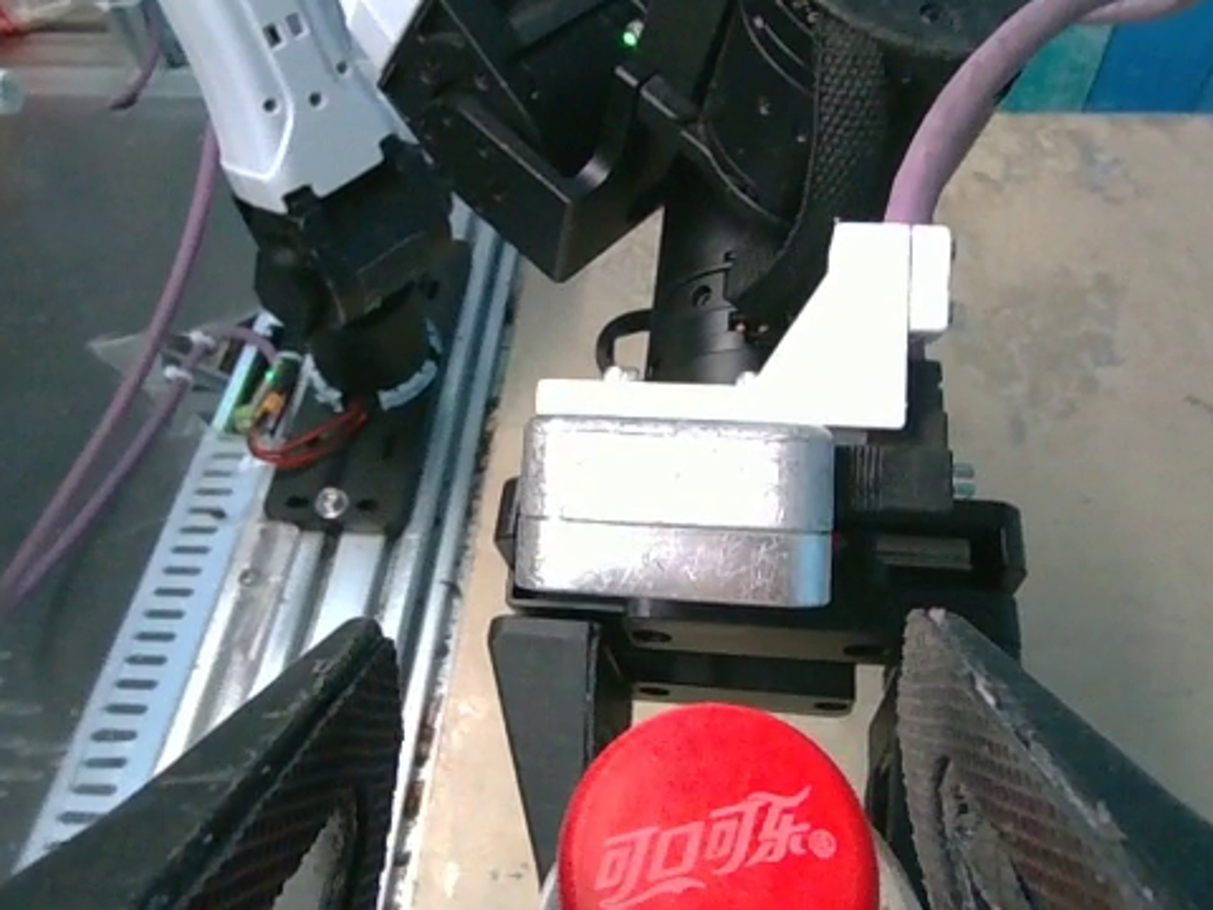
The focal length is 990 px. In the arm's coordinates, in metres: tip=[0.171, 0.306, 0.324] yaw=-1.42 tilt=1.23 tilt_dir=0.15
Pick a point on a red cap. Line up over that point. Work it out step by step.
Red cap: pixel (713, 827)
Spot straight below the gripper: (652, 681)
Error right in the image ≈ 0.006 m
Error up in the image ≈ -0.014 m
Image right, in the arm's axes = (cos(yaw), sin(yaw)) = (cos(-1.42), sin(-1.42)) = (0.150, -0.989)
Image up, in the arm's axes = (-sin(yaw), cos(yaw)) = (0.989, 0.150)
Move = error right * image right + error up * image up = 0.006 * (0.150, -0.989) + (-0.014) * (0.989, 0.150) = (-0.013, -0.008) m
New position = tip + move = (0.171, 0.306) + (-0.013, -0.008) = (0.158, 0.298) m
Length of the move = sqrt((-0.013)^2 + (-0.008)^2) = 0.015 m
Already lined up (within 0.02 m)? 0.015 < 0.02, so yes
